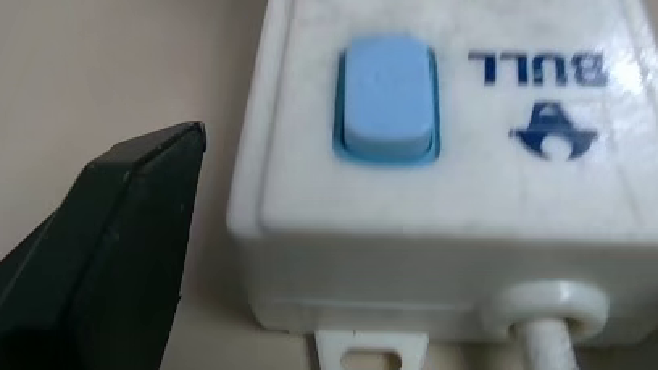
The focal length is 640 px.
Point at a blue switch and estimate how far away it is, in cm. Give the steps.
Location: (389, 97)
Endpoints: (339, 99), (436, 99)
Span in the image = 436 - 339 = 97 px
Physical span ≈ 1.2 cm
Depth = focal length * physical span / span in the image = 640 * 1.2 / 97 = 7.9 cm
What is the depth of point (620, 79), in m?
0.087
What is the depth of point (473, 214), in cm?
7.5
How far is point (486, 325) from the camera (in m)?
0.086
